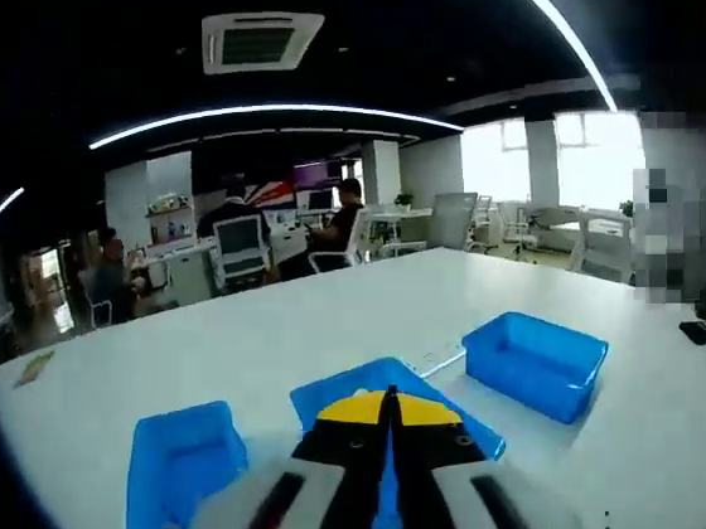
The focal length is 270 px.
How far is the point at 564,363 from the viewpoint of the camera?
255mm

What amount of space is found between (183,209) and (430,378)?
3756 mm

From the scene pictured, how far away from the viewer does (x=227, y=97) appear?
2.632 meters

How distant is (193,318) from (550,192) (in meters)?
4.522

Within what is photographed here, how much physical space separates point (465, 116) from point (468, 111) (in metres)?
0.216

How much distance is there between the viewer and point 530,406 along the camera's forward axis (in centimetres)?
21.8

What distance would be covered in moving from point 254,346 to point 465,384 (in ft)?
1.207

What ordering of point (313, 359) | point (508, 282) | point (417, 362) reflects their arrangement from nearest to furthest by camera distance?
point (417, 362) → point (313, 359) → point (508, 282)

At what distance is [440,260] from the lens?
37.10 inches

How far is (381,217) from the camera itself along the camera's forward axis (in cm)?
365.4

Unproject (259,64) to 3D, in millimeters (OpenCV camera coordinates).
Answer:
(-973, -1925, 1928)

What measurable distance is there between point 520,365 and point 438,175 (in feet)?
16.424

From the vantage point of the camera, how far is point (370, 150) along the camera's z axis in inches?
180.56

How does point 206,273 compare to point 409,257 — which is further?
point 206,273

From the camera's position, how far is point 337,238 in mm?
2009

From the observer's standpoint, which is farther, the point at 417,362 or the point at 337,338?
the point at 337,338

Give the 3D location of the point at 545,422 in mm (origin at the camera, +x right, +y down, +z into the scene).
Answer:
(198, 168, 188)

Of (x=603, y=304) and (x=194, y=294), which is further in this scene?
(x=194, y=294)

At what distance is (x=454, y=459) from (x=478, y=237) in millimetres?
4264

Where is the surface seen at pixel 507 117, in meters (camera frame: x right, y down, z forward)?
(2.526, -2.543, 3.451)

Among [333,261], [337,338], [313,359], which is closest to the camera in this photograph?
[313,359]

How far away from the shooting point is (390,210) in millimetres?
4026

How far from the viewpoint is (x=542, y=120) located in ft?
9.821
